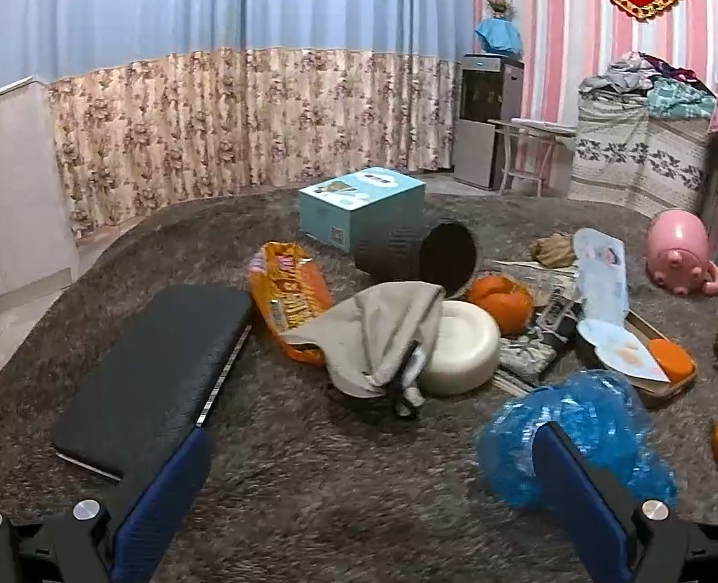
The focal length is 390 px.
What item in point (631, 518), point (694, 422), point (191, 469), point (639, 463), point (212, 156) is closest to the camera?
point (631, 518)

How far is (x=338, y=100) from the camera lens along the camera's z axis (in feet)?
7.790

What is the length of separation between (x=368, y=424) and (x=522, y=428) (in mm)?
78

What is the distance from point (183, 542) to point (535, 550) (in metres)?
0.137

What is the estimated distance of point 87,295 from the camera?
10.86 inches

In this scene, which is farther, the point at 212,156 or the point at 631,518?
the point at 212,156

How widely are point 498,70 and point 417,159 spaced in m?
0.933

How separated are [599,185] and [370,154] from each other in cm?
155.4

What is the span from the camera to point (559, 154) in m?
2.273

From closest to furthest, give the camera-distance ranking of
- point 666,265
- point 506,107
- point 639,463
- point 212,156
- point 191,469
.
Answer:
point 191,469 < point 639,463 < point 666,265 < point 212,156 < point 506,107

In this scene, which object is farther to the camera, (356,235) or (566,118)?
(566,118)

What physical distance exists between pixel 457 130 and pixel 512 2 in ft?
3.916

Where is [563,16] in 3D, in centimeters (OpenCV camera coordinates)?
(137.8, -194.3, 195.2)

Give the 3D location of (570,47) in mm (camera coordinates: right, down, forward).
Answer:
(1415, -1705, 2026)

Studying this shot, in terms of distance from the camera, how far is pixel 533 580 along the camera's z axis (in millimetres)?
104

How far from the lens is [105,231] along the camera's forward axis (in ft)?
6.136

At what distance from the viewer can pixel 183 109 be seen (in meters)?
1.850

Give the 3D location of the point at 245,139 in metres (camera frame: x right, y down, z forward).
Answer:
(-0.681, -0.921, 2.177)

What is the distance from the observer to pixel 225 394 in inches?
7.56

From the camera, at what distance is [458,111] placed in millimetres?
2702

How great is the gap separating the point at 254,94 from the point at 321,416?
7.676ft

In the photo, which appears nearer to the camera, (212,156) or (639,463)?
(639,463)

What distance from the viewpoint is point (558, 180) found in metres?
2.354
